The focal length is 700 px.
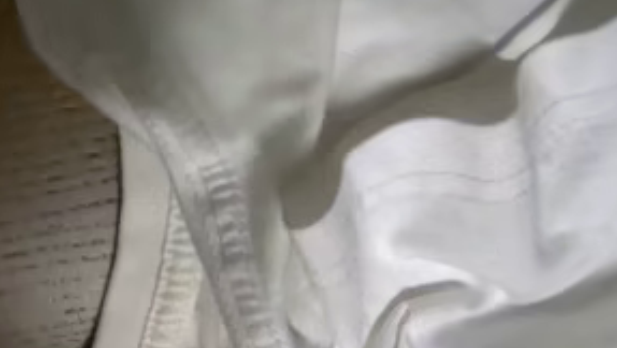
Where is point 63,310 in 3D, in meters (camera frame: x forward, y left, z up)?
(0.164, 0.060, -0.033)

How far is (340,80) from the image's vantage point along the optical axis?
13.6cm

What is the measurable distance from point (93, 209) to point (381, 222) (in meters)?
0.066

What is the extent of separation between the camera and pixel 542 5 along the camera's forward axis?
5.70 inches

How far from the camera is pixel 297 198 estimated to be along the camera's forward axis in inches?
5.45

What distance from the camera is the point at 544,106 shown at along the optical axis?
0.480 feet

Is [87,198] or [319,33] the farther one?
[87,198]

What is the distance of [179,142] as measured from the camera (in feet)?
0.419

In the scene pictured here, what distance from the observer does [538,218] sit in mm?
155

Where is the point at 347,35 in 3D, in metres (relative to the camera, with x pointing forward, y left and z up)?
(0.133, -0.007, 0.025)

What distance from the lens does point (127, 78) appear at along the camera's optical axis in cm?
12.2

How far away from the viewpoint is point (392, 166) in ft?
0.458

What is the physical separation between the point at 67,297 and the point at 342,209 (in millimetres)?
73

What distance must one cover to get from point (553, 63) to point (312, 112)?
0.049 m

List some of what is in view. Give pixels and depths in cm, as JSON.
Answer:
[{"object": "shirt", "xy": [564, 166], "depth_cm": 15.1}]

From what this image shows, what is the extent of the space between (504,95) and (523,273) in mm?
43

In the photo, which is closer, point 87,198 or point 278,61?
point 278,61
